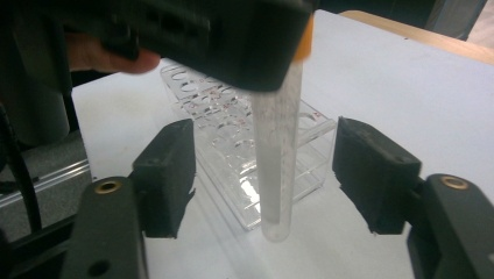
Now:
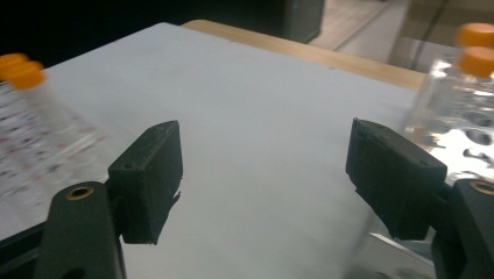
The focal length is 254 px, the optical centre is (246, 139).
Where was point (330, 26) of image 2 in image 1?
[480, 33]
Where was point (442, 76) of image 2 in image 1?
out of view
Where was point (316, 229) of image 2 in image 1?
out of view
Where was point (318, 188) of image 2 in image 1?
out of view
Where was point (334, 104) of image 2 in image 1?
out of view
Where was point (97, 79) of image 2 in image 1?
hidden
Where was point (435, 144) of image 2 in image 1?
out of view
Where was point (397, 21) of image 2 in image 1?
out of view
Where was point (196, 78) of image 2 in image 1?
[374, 76]
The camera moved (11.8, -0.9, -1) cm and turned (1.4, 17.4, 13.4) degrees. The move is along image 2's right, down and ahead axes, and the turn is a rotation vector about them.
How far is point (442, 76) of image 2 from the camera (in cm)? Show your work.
Same point in image 1: out of view, so can't triangulate
Estimated depth ≈ 23.8 cm
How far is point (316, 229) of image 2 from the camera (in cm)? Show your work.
Same point in image 1: out of view, so can't triangulate
Estimated depth ≈ 20.7 cm
